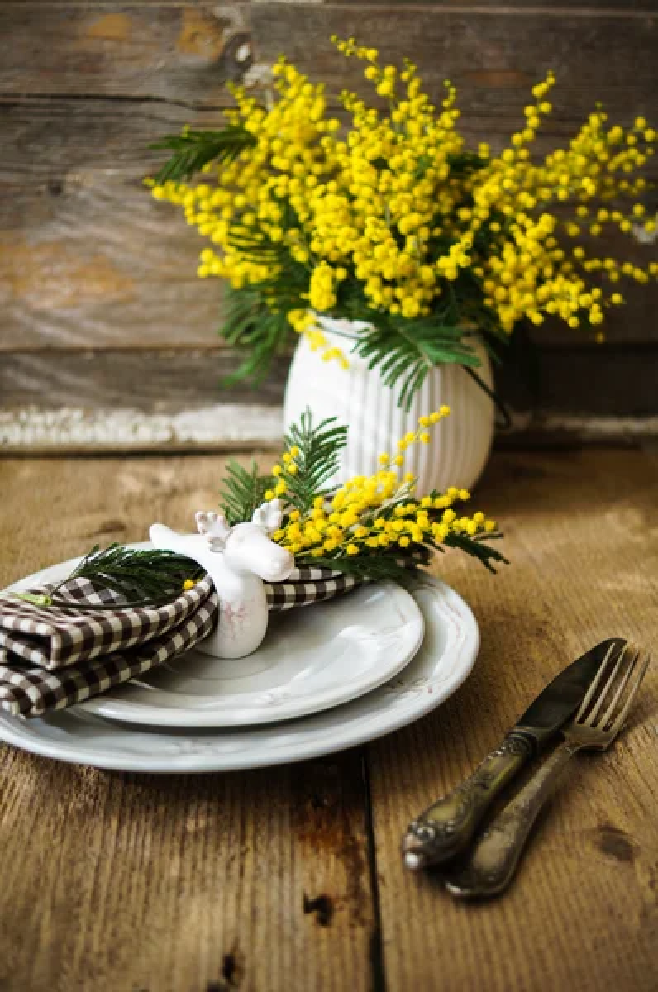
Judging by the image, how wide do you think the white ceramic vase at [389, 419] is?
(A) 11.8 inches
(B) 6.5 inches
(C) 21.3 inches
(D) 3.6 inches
B
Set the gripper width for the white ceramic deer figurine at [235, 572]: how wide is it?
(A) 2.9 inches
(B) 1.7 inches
A
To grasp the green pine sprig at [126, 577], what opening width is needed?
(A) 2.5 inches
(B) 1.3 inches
B
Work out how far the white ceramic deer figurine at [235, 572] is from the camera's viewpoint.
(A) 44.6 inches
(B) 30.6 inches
B
